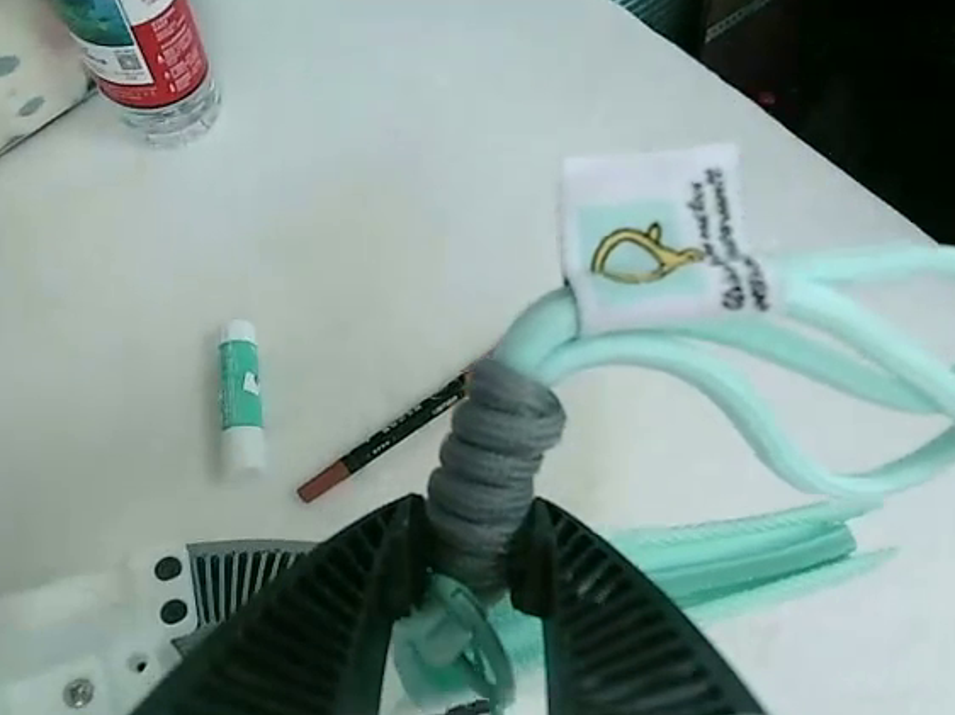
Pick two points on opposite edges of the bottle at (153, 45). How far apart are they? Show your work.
Actual span ≈ 5.9 cm
Endpoints: (94, 77), (196, 24)
Span in pixels = √((196 - 94)² + (77 - 24)²) = 115 px
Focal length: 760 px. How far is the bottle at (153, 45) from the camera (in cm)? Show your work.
Distance = focal length · actual span / span in pixels = 760 · 5.9 / 115 = 39.0 cm
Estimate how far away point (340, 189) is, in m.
0.424
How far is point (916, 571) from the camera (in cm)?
35.9
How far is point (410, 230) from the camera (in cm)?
41.6
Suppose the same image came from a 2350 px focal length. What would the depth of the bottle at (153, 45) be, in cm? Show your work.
Distance = focal length · actual span / span in pixels = 2350 · 5.9 / 115 = 120.6 cm
